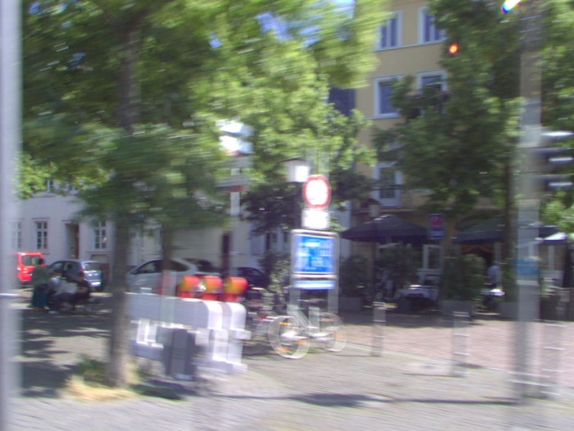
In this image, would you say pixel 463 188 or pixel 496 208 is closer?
pixel 463 188

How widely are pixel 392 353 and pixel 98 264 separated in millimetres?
18746

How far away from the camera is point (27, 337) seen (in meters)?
9.16

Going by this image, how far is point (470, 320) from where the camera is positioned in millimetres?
14939

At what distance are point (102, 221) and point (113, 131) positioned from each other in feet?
3.71

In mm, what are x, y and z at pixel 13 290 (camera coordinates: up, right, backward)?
(-484, -1849, -3327)

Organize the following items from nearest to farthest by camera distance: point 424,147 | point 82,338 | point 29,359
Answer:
point 29,359 < point 82,338 < point 424,147

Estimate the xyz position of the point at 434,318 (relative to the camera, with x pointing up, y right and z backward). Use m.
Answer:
(-2.91, 4.31, -14.91)

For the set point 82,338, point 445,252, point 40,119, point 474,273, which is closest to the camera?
point 40,119

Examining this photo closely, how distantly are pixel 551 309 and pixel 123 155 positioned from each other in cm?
1401

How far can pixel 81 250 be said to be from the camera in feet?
99.1

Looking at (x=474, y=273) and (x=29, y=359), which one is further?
(x=474, y=273)

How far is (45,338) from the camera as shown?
30.3ft

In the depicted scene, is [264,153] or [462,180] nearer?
[264,153]

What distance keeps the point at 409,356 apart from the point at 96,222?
606cm

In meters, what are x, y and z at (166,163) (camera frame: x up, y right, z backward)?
(0.51, -1.26, -5.27)

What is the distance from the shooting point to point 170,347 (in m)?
5.78

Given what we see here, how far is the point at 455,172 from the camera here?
47.3 ft

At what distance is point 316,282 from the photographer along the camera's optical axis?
59.1 feet

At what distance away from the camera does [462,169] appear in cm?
1400

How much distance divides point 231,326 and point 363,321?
7.74 m

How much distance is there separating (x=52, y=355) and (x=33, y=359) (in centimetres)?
38

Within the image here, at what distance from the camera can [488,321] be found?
48.8ft
